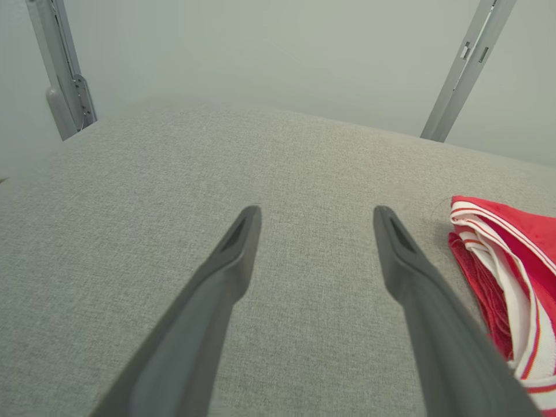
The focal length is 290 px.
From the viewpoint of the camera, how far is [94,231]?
9.55 inches

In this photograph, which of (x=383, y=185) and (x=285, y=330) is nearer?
(x=285, y=330)

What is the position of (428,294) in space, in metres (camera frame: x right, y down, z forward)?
(0.037, 0.021, 0.066)

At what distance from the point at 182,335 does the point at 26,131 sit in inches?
32.45

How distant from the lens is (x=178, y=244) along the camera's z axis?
0.236m

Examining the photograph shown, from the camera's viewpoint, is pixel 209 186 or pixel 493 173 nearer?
pixel 209 186

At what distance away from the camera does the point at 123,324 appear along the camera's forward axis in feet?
0.632

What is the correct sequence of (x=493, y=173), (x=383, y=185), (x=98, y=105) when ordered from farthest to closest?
1. (x=98, y=105)
2. (x=493, y=173)
3. (x=383, y=185)

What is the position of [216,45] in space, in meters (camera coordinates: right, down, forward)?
(-0.148, -0.401, 0.686)

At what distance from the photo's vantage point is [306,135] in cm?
39.7

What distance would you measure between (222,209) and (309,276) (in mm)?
102

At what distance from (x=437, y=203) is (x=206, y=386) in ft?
1.018

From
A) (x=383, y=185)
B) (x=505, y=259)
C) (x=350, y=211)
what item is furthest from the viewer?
(x=383, y=185)

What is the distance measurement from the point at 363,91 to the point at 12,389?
763 millimetres

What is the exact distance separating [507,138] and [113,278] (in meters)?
0.923

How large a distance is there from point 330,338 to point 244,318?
6.1cm

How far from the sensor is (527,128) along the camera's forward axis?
0.670m

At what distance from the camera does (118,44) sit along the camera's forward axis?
72.2cm

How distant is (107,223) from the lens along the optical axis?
248 mm

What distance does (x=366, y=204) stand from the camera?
28.8 centimetres

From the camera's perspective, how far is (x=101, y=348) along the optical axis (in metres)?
0.183

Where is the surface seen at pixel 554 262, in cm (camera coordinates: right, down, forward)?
(23.4, 4.6, 21.1)

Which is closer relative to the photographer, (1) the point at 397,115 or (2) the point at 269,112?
(2) the point at 269,112
